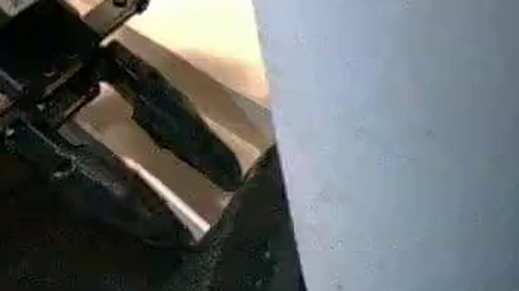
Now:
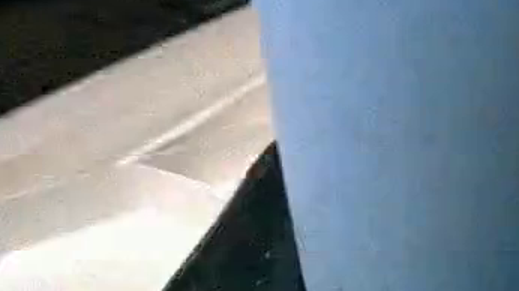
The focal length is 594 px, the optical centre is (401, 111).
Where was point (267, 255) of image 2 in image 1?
on the gripper
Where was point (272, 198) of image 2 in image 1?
on the gripper
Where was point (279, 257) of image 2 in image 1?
on the gripper
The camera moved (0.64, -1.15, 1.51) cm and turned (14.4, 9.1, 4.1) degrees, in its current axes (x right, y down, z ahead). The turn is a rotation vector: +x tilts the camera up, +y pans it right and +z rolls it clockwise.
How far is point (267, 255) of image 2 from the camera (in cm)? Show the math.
Match in image 1: it moves with the camera, so can't triangulate
Depth by eye ≈ 7.1 cm
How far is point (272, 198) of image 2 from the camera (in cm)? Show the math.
Match in image 1: it moves with the camera, so can't triangulate
Depth by eye ≈ 7.8 cm
